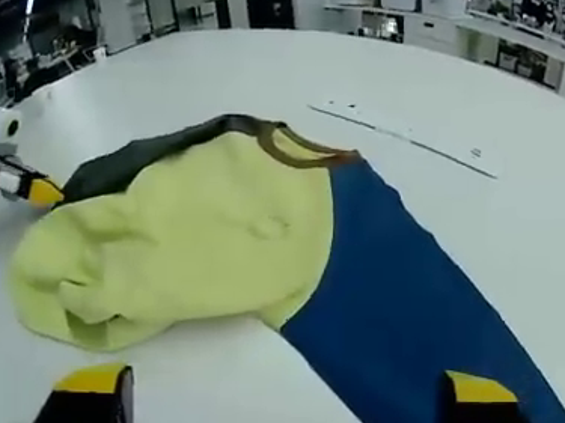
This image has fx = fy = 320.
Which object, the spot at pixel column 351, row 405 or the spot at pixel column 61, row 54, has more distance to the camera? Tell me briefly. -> The farther one is the spot at pixel column 61, row 54.
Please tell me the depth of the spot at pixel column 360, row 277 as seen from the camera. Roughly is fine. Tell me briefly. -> The depth is 23 centimetres.
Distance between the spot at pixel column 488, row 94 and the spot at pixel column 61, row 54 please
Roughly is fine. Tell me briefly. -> Best guess: 557 centimetres.
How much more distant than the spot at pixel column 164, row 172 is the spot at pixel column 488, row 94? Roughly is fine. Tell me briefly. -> by 17 centimetres
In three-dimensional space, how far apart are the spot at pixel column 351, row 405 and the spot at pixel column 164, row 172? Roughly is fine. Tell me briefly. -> That's roughly 31 centimetres.
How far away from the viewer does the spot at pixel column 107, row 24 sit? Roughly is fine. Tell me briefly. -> It's about 459 centimetres away.
